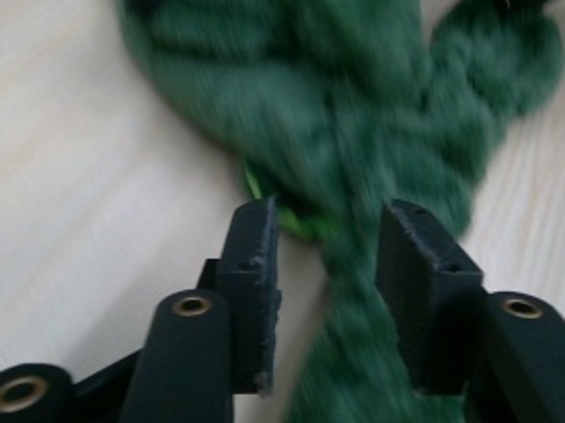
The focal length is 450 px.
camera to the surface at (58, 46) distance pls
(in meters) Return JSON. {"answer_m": 0.192}
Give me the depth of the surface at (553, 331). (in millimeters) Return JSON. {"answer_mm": 64}
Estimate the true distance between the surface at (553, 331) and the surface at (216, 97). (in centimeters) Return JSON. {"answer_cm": 14.2}
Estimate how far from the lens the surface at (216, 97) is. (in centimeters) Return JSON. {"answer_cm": 17.4}
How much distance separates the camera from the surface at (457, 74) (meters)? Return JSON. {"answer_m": 0.202}
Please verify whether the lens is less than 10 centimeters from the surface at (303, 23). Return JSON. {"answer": false}
